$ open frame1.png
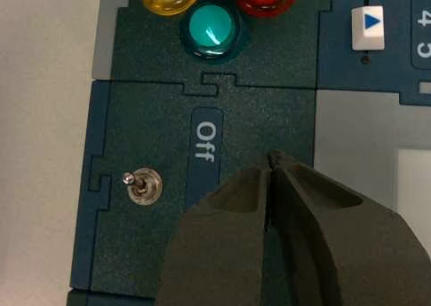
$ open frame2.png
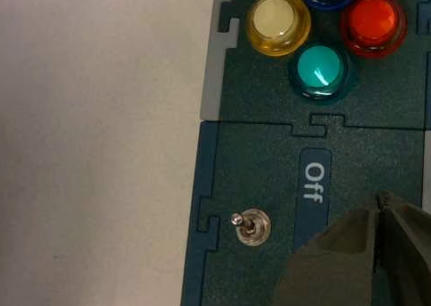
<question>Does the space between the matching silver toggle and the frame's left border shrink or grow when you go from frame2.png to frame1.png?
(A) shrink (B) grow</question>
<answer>A</answer>
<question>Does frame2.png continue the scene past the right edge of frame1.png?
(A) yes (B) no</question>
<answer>B</answer>
